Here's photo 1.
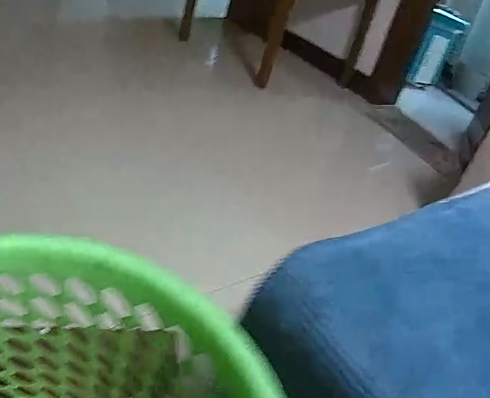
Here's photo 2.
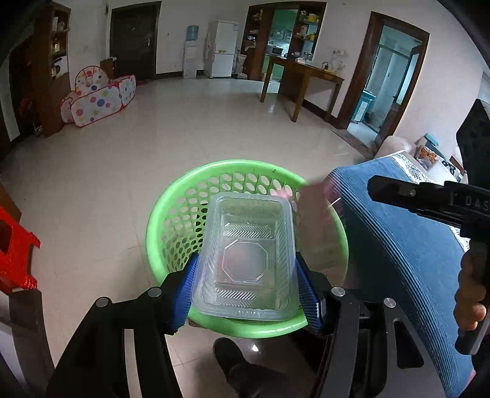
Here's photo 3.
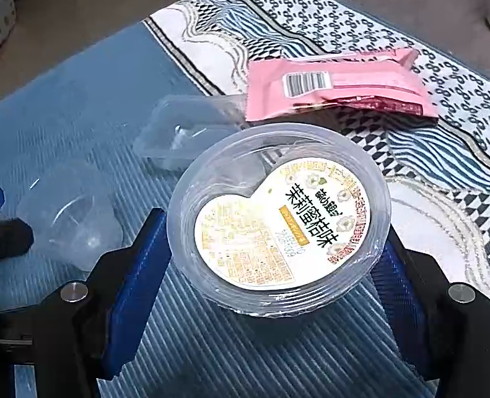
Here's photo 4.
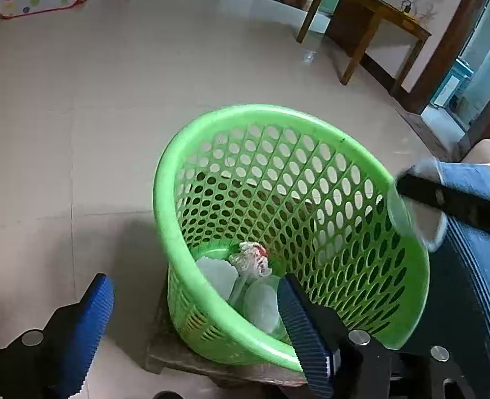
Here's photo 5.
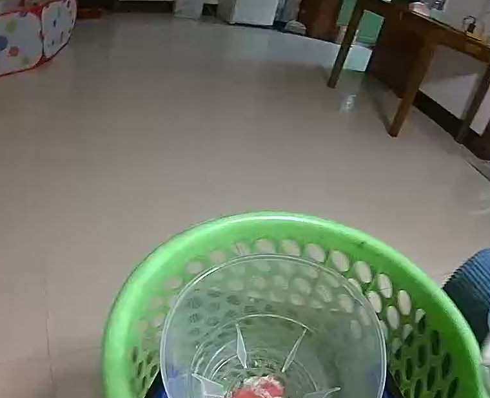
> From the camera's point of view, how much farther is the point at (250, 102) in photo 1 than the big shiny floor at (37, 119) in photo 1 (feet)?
1.9 feet
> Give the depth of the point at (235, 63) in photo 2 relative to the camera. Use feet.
11.2 feet
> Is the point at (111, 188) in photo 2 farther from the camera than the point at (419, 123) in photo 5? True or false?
false
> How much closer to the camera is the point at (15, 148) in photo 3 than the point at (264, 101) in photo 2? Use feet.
7.3 feet
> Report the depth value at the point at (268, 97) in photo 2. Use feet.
9.1 feet
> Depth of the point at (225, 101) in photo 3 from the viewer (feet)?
1.0 feet
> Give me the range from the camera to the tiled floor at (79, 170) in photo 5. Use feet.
4.7 feet
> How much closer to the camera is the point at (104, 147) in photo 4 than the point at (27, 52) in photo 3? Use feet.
3.8 feet
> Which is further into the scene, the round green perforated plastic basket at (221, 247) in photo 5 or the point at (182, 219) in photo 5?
the point at (182, 219) in photo 5
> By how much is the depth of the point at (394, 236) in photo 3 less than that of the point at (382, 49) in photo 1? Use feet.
8.0 feet
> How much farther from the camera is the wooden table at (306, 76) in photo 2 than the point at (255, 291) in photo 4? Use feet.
4.3 feet
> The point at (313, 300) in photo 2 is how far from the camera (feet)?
0.2 feet
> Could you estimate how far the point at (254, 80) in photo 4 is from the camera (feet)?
5.7 feet
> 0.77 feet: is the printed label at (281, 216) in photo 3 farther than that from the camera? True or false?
false
